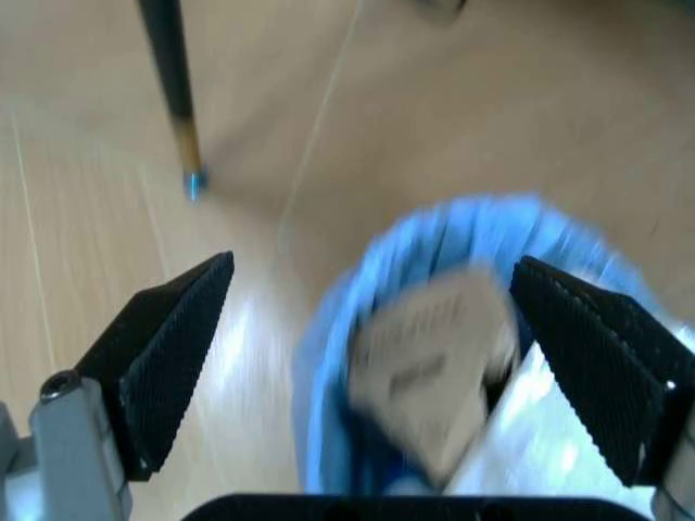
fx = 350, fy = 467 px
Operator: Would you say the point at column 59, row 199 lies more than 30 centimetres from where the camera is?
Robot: yes
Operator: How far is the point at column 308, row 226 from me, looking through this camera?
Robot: 46.6 centimetres from the camera.
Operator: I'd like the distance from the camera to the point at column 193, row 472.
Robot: Looks like 38.1 centimetres.
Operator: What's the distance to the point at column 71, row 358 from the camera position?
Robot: Estimated at 39.5 centimetres.
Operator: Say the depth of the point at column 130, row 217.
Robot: Close to 44.5 centimetres.
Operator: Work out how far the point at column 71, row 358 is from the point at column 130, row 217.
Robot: roughly 13.8 centimetres
